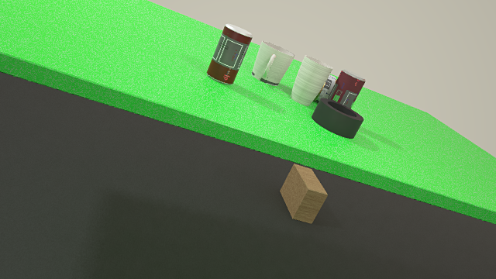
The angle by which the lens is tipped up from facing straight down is 70°.
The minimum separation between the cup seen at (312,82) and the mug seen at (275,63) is 0.040 m.
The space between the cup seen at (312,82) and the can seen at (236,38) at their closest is 0.177 m.
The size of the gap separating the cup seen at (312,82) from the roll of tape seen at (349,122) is 0.049 m.
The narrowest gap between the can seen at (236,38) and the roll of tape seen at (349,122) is 0.202 m.
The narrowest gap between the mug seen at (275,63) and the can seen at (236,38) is 0.124 m.
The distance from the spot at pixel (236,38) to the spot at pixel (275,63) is 0.227 m.
